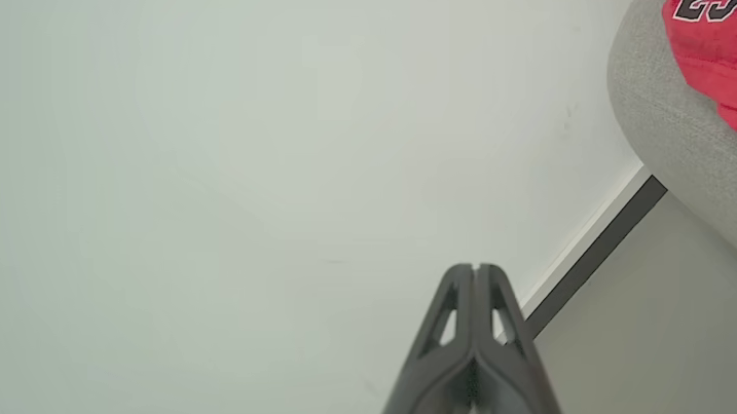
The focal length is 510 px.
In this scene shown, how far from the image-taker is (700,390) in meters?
0.504

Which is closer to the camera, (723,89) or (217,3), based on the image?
(723,89)

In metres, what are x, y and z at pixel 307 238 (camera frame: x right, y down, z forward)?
(-0.087, 0.048, 0.779)

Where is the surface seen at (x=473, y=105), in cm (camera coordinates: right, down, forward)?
(14.0, -13.9, 68.1)

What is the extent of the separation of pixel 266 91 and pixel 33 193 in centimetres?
34.3

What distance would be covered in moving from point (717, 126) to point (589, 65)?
433mm

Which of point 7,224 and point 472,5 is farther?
point 7,224

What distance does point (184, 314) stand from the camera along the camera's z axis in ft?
2.764

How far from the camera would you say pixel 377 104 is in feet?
2.257

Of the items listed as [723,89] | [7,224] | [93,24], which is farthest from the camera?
[7,224]

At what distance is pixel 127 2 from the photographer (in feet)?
2.135

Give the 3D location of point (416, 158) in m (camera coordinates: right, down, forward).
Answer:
(0.067, -0.068, 0.717)

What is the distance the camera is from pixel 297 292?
821 millimetres

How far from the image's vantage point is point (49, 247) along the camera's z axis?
0.796 metres

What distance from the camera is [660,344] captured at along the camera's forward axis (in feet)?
1.941

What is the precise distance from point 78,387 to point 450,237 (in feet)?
2.178

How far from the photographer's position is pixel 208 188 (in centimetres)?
74.9

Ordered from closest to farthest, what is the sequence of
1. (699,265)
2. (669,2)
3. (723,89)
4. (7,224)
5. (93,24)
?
(723,89) < (669,2) < (699,265) < (93,24) < (7,224)

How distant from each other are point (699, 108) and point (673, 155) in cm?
5.1

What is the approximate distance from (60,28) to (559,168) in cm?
64.4

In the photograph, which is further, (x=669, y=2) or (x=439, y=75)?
(x=439, y=75)

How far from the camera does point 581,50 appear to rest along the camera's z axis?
64.1 cm

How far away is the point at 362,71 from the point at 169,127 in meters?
0.256
